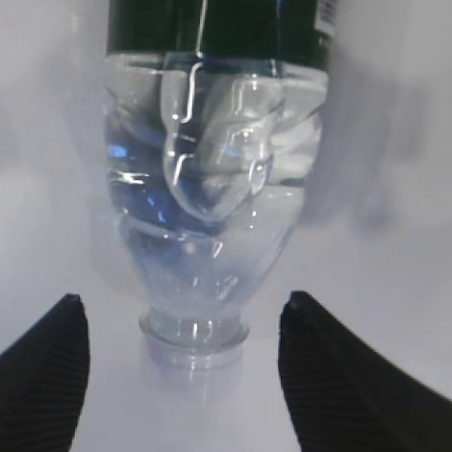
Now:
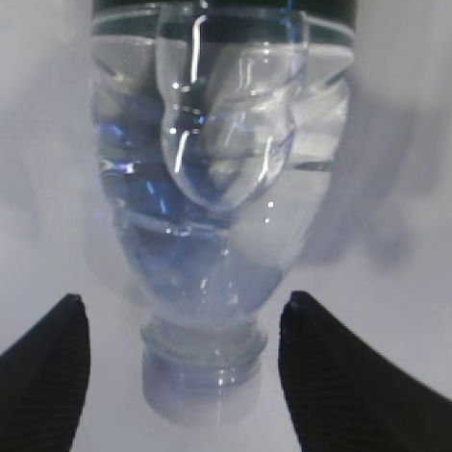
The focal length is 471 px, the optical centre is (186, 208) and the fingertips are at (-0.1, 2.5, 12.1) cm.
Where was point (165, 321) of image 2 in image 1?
[161, 313]
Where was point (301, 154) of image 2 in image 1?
[280, 171]
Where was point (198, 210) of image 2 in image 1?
[192, 219]
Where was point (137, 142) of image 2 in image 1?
[140, 158]
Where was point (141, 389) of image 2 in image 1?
[139, 373]
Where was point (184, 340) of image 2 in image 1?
[177, 330]
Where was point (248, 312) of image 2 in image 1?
[234, 306]
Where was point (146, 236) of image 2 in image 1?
[146, 239]
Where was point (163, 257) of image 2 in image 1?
[161, 258]
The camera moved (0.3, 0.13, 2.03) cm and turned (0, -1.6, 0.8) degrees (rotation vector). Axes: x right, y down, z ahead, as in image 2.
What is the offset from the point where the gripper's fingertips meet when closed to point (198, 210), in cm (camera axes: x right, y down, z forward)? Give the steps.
In image 1: (192, 219)
Lens distortion: small
Corrected for the turn = (192, 219) rotated by (0, 1.6, -0.8) degrees = (205, 219)
Shift in y = 219 − 210 = 9 px, too small to triangulate
Estimated depth ≈ 10.1 cm
Right of the camera = (x − centre x) × depth ÷ focal length = (198 − 186) × 10.1 ÷ 471 = 0.3 cm
Down from the camera = (y − centre y) × depth ÷ focal length = (210 − 208) × 10.1 ÷ 471 = 0.0 cm
Offset = (right, down, depth) − fingertips = (0.3, 0.0, 10.1) − (-0.1, 2.5, 12.1) = (0.4, -2.5, -2.0) cm
Is that point where the fingertips would close? no
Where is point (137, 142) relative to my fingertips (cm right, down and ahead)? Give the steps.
In image 1: (140, 158)
Lens distortion: small
Corrected for the turn = (140, 158) rotated by (0, 1.6, -0.8) degrees = (153, 159)
Shift in y = 159 − 142 = 17 px
Pixels from centre = 159 − 208 = -49 px
Depth = (focal length × move down − pixels from centre × move ahead) ÷ shift = (471 × 0.13 − (-49) × 2.03) ÷ 17 = (61.23 − (-99.47)) ÷ 17 = 160.7 ÷ 17 = 9.5 cm
Right of the camera = (x − centre x) × depth ÷ focal length = (137 − 186) × 9.5 ÷ 471 = -1.0 cm
Down from the camera = (y − centre y) × depth ÷ focal length = (142 − 208) × 9.5 ÷ 471 = -1.3 cm
Offset = (right, down, depth) − fingertips = (-1.0, -1.3, 9.5) − (-0.1, 2.5, 12.1) = (-0.9, -3.8, -2.6) cm
Is that point where the fingertips would close? no
